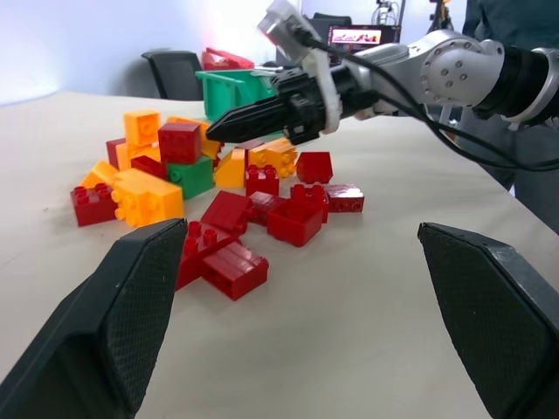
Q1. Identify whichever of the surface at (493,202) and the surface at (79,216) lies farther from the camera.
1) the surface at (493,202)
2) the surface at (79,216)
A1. 1

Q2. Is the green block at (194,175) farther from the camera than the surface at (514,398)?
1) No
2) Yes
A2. 2

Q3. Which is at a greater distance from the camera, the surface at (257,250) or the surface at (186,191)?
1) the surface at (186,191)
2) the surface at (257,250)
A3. 1

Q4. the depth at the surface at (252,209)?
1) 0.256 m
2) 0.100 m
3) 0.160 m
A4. 1

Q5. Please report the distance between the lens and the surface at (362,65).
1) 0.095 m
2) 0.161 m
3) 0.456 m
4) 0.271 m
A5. 4

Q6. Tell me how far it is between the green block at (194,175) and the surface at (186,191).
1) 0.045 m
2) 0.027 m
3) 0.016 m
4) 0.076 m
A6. 3

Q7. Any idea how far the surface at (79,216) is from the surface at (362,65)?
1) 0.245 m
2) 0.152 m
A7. 1

